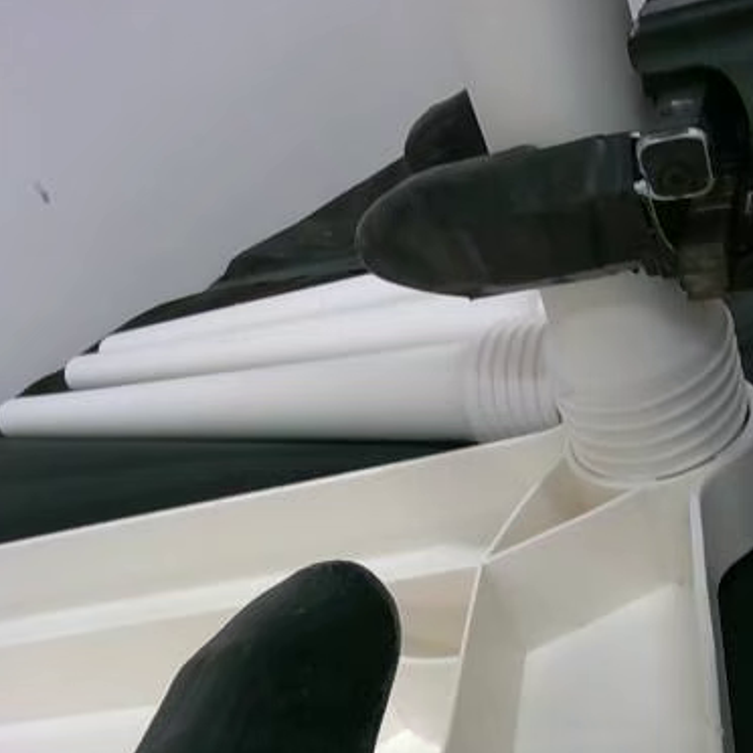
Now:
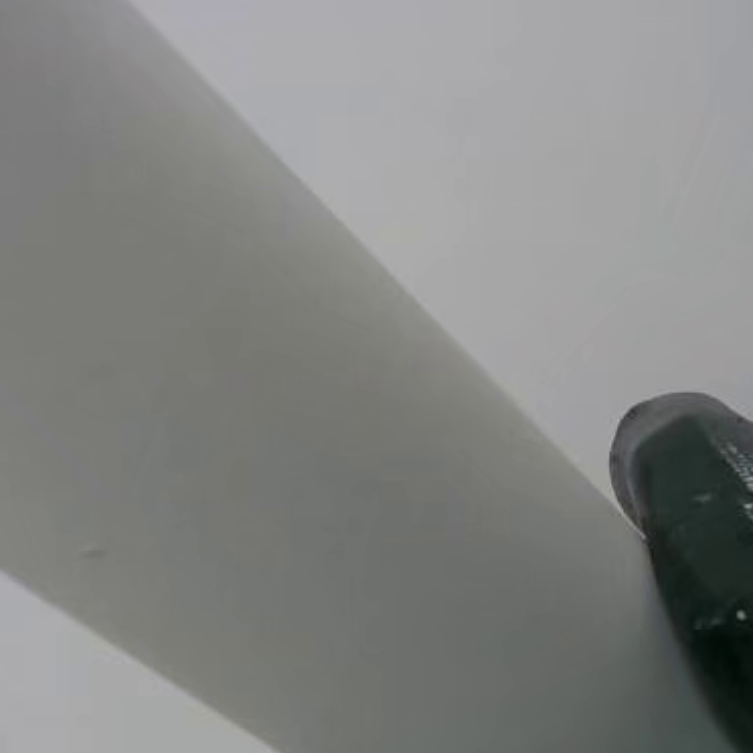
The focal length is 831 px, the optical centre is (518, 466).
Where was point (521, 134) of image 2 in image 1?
out of view
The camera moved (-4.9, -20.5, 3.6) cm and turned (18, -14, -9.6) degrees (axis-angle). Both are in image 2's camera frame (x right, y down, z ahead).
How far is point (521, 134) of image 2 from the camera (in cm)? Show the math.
Match in image 1: out of view, so can't triangulate
Estimated depth ≈ 44.3 cm
